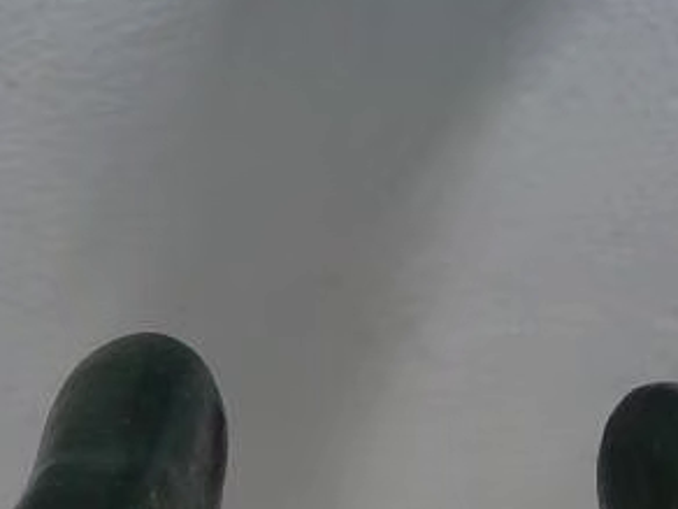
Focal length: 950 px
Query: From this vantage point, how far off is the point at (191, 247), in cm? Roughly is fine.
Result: About 30 cm.
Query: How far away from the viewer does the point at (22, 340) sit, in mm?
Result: About 317 mm.
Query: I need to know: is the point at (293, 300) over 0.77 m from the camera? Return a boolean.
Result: False
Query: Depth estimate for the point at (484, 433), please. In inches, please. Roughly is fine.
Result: About 17 in.
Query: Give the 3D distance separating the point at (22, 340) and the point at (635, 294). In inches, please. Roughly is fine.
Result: About 9 in.
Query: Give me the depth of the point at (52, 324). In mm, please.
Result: About 315 mm.
